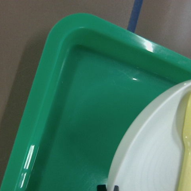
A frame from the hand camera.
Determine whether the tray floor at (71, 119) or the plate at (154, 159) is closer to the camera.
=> The plate.
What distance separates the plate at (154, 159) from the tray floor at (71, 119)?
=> About 0.097 m.
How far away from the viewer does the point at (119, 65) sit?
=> About 0.223 m.
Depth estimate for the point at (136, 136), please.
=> About 0.142 m.
